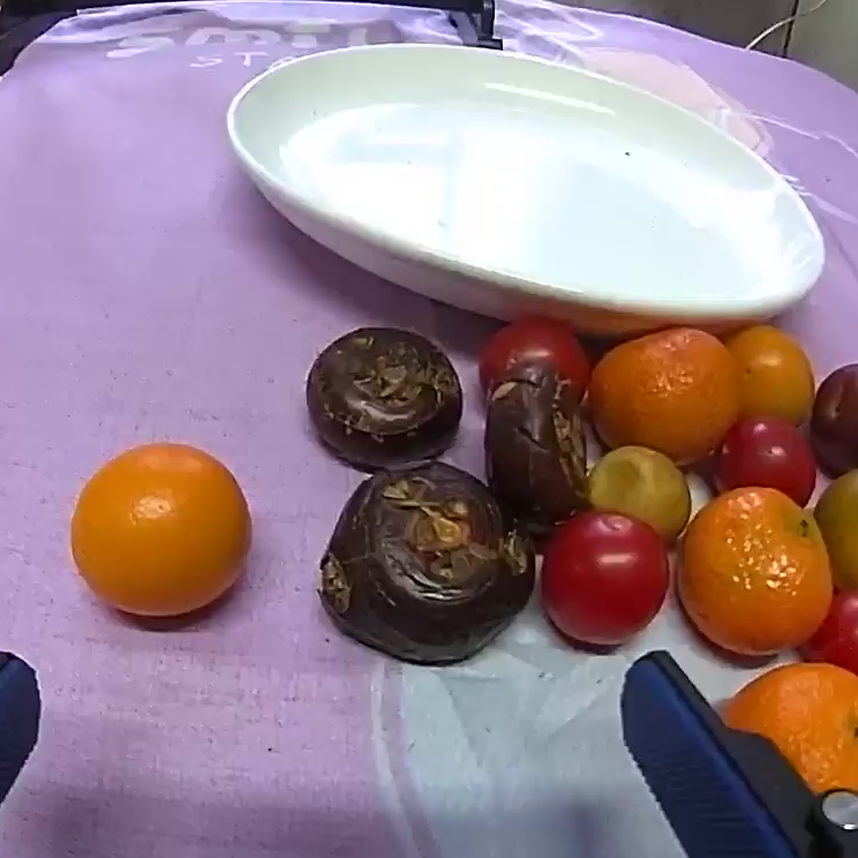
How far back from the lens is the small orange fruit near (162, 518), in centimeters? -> 13.9
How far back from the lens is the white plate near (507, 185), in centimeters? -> 28.7
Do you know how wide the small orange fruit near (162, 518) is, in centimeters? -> 3.8
